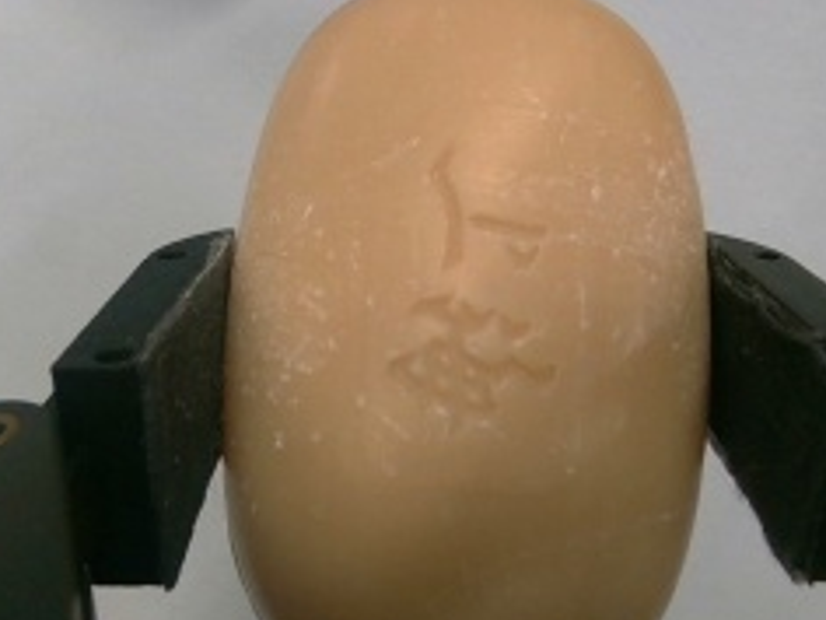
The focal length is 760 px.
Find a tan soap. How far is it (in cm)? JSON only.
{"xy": [467, 310], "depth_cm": 8.0}
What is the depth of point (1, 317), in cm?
18.0
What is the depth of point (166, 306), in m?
0.082
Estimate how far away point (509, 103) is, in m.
0.088
